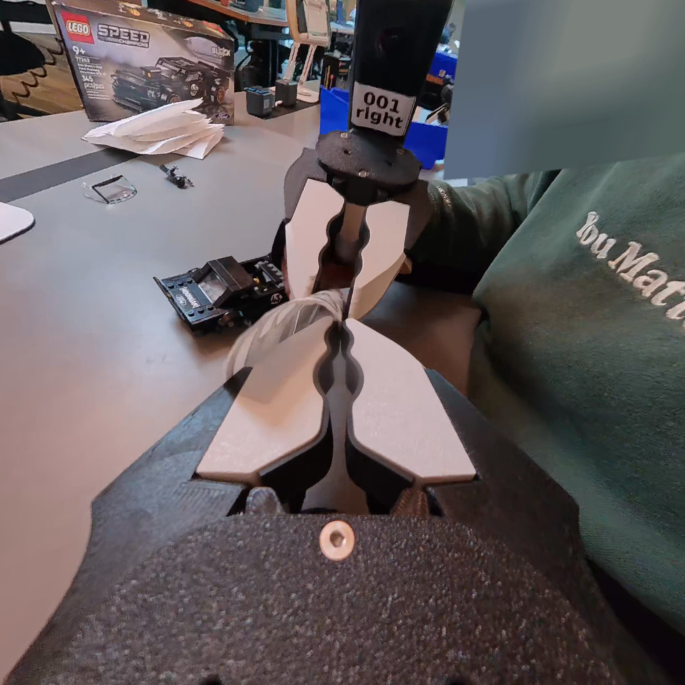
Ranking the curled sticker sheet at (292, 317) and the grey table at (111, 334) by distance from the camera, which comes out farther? The grey table
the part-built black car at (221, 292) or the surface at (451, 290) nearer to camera The part-built black car at (221, 292)
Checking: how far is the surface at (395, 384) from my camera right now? Roughly 89 mm
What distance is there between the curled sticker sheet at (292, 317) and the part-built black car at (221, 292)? Roughly 183 mm
